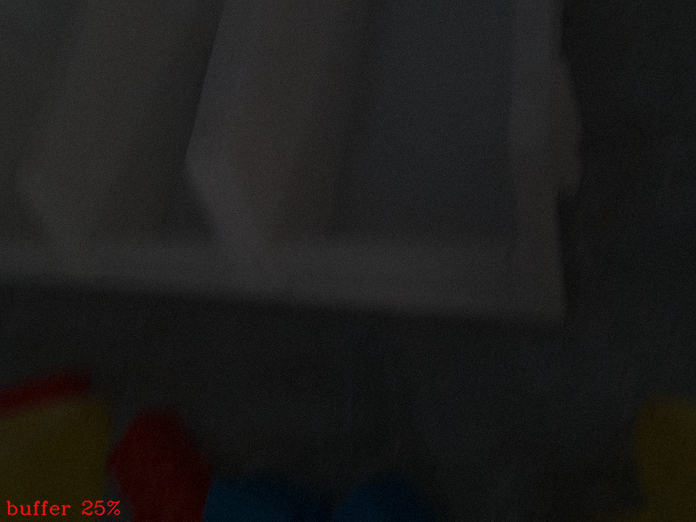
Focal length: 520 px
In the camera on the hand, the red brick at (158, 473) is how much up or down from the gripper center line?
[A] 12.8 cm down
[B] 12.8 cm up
[A] 12.8 cm down
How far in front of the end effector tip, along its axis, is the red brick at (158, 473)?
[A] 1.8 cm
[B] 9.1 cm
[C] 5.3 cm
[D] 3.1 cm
[B] 9.1 cm
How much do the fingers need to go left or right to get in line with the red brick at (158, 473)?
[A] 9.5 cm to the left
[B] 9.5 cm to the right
[A] 9.5 cm to the left
